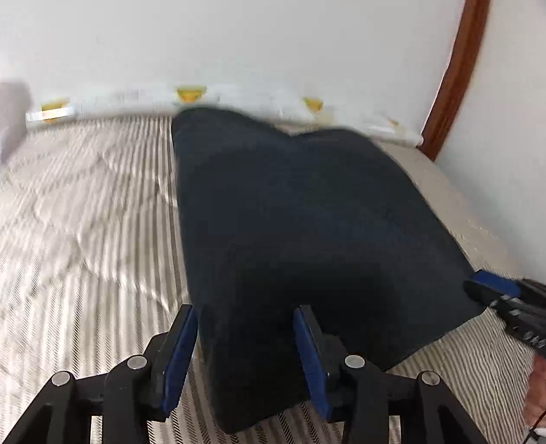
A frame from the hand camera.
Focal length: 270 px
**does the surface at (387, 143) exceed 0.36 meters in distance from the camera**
yes

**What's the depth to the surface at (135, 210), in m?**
0.227 meters

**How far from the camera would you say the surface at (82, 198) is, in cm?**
22.0 centimeters

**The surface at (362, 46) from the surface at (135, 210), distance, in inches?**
21.4 inches

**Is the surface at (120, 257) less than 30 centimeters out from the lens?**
yes

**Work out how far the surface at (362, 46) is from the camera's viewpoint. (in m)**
0.454 meters

